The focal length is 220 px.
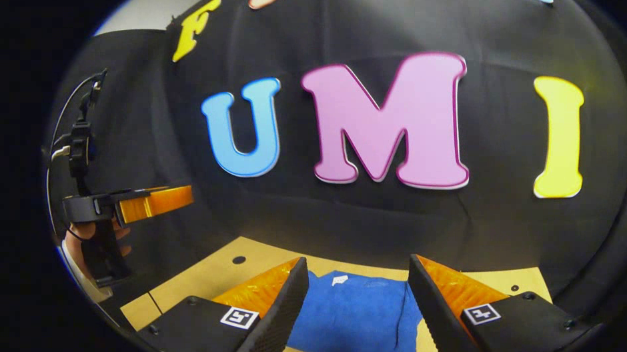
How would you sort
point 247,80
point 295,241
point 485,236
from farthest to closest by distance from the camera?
point 295,241 → point 247,80 → point 485,236

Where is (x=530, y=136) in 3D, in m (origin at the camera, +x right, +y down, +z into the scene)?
(0.432, -0.097, 0.254)

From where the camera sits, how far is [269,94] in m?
0.54

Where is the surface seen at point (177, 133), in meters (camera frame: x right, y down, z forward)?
(-0.621, -0.211, 0.793)

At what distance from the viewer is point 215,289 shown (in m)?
0.56

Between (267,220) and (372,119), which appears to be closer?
(372,119)

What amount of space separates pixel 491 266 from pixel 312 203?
57.1 centimetres

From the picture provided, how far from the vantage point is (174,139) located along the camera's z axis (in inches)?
31.61

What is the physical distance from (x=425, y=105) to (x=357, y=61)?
0.611 feet

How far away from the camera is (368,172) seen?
467mm

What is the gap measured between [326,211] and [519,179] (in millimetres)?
497

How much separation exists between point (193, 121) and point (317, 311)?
84.5cm

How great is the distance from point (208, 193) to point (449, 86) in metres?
0.91

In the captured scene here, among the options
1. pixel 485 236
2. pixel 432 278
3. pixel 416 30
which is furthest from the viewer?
pixel 485 236

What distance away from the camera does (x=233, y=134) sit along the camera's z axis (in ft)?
2.16

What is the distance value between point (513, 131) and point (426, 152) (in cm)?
20.4

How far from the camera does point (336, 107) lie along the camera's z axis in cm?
45.4

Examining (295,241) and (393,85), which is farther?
(295,241)

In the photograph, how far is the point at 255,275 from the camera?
63.3 centimetres

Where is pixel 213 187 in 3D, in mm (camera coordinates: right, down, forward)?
(-410, 51, 797)

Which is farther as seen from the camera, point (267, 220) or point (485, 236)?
point (267, 220)

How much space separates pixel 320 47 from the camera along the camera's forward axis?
426 millimetres

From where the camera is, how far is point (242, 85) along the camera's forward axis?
584 millimetres
